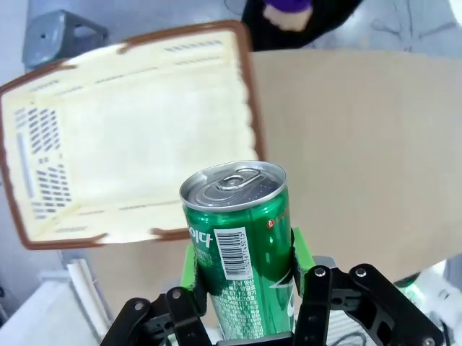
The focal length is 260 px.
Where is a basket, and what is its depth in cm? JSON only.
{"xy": [108, 126], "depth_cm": 47.4}
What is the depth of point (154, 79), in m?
0.459
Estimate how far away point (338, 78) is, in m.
0.476
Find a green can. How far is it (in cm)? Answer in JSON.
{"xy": [234, 201], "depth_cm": 11.0}
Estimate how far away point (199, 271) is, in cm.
12.7
